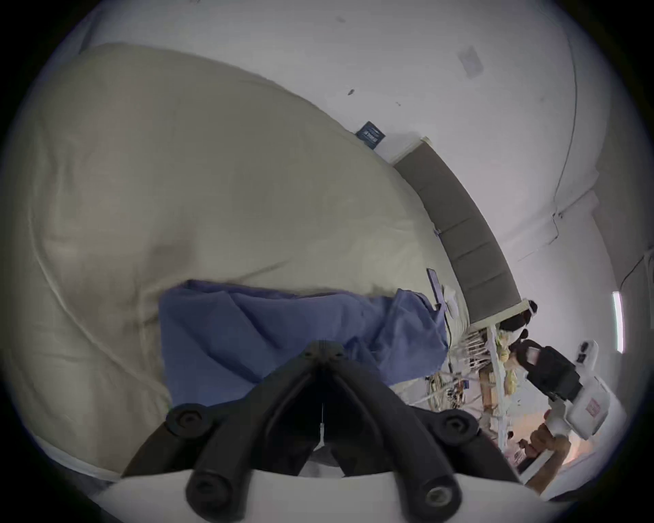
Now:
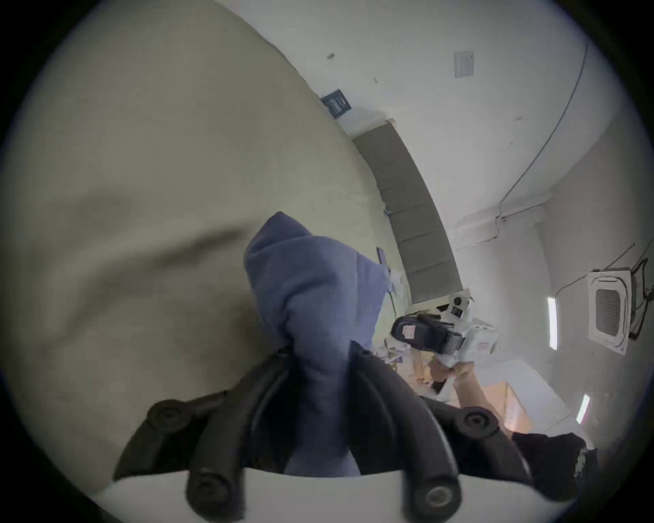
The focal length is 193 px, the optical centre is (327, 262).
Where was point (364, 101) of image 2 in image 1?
[396, 127]
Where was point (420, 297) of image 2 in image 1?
[479, 314]
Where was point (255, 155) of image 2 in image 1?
[292, 203]
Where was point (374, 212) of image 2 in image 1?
[422, 234]
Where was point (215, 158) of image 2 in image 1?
[260, 211]
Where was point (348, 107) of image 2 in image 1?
[382, 136]
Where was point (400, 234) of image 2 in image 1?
[452, 251]
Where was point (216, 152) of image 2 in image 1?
[260, 206]
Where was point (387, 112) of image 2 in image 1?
[419, 131]
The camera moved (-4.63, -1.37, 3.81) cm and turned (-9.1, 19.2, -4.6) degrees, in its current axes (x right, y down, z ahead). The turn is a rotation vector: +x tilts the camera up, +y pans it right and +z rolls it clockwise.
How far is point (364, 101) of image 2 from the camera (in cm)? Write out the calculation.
Same point in image 1: (396, 127)
Lens distortion: too large to triangulate
Estimated depth ≈ 92.1 cm
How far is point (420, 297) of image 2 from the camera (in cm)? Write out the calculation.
Same point in image 1: (479, 314)
Lens distortion: too large to triangulate
Estimated depth ≈ 89.2 cm
